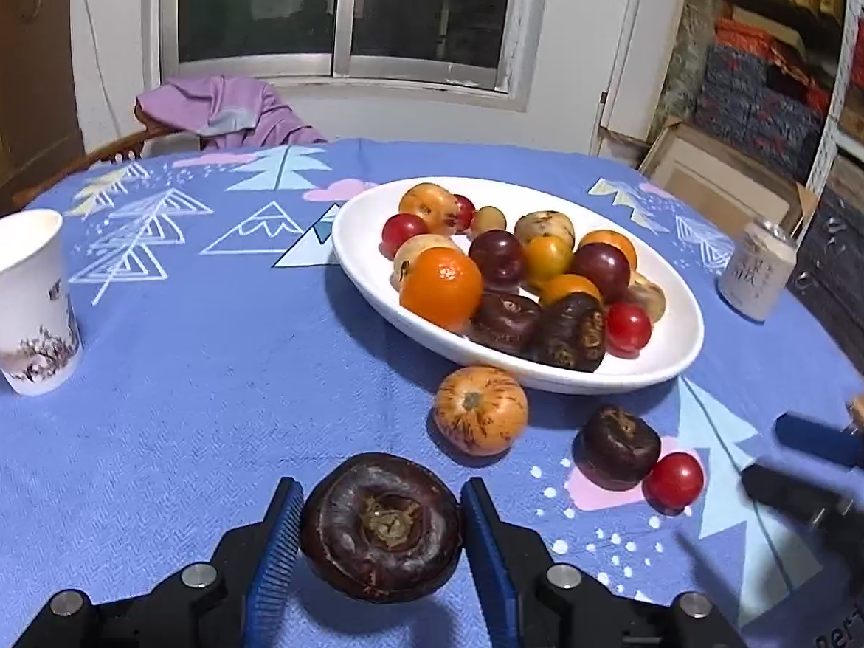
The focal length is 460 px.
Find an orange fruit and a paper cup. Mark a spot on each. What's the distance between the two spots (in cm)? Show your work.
Orange fruit: pixel (442, 283), depth: about 21.4 cm
Paper cup: pixel (7, 277), depth: about 15.0 cm
Offset in the image plane: about 19.7 cm
Depth offset = 21.4 - 15.0 = 6.4 cm
Straight-line distance = sqrt(offset in the image plane^2 + depth offset^2) = sqrt(19.7^2 + 6.4^2) = 20.7 cm
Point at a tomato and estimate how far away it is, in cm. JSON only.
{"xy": [630, 327], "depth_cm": 23.5}
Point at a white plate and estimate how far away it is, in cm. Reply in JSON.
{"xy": [675, 343], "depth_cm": 24.4}
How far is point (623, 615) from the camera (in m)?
0.07
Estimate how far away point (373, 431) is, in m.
0.20
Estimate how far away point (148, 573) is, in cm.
14.5
